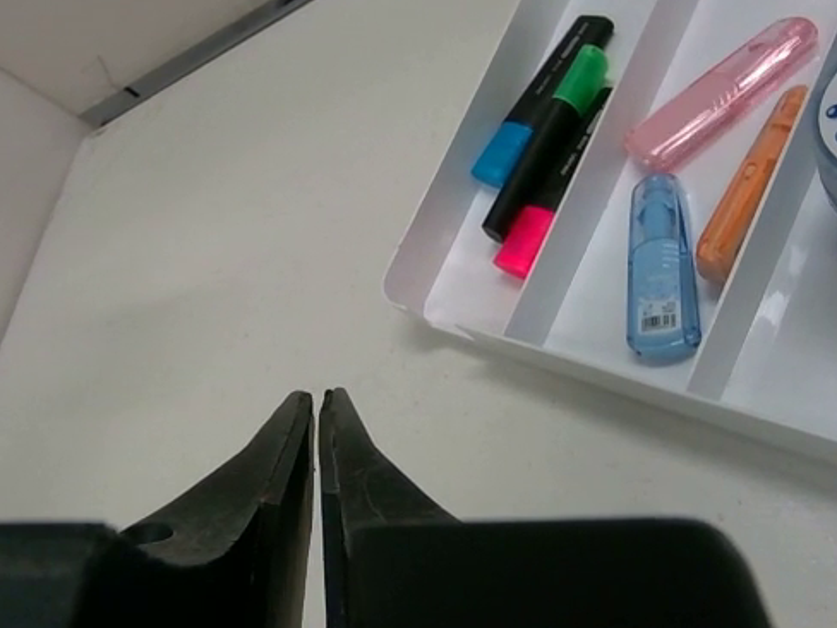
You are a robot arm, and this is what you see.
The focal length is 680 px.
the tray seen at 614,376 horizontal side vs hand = Right
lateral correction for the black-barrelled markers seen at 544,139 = Right
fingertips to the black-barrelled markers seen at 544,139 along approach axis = 0.195 metres
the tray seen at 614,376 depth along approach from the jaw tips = 0.065 metres
